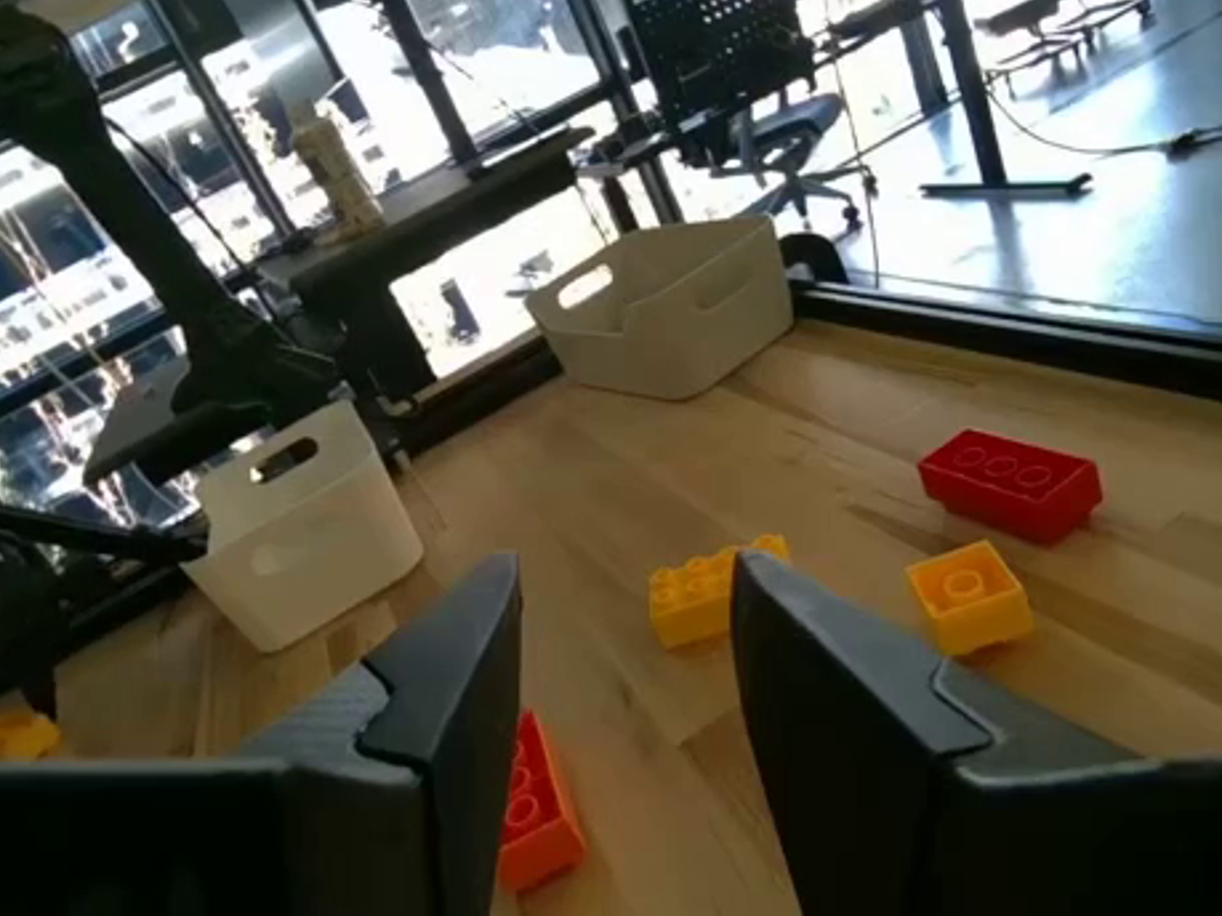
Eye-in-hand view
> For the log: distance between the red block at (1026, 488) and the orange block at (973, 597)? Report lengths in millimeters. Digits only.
66
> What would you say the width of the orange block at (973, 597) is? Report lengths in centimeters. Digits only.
3.2
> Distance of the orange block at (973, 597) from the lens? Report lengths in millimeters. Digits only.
301
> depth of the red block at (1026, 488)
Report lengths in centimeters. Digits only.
33.9
